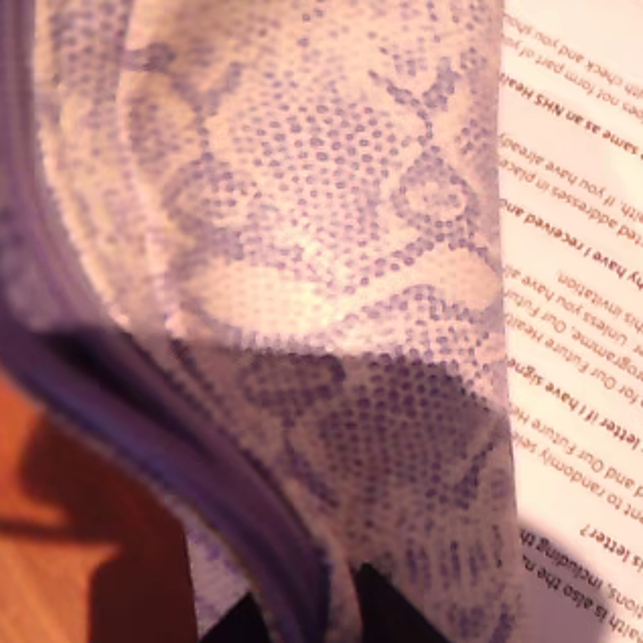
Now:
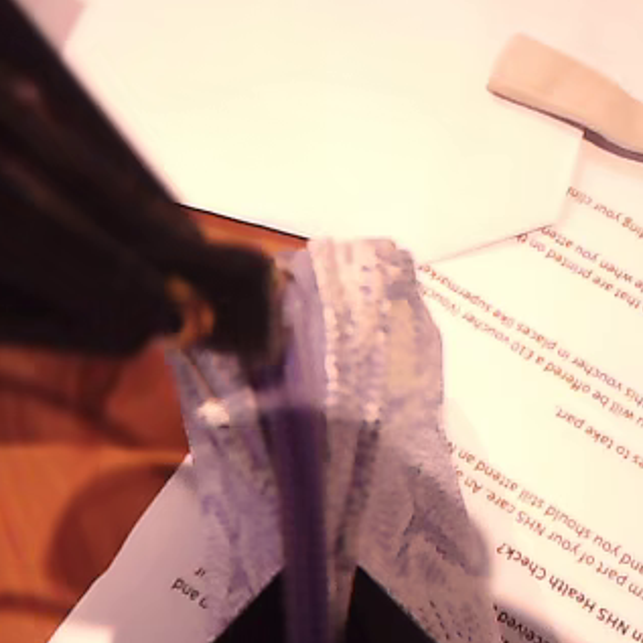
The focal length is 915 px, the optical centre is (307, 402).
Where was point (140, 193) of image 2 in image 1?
moved
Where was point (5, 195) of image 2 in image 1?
moved
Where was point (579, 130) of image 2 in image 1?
out of view
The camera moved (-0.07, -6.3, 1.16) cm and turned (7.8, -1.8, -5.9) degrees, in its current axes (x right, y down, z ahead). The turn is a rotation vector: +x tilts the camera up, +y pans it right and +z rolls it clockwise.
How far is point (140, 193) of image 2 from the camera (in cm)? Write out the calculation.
In image 1: it moved, so can't triangulate
Depth by eye: about 7.7 cm
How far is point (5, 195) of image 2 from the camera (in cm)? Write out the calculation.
In image 1: it moved, so can't triangulate
Depth by eye: about 6.8 cm
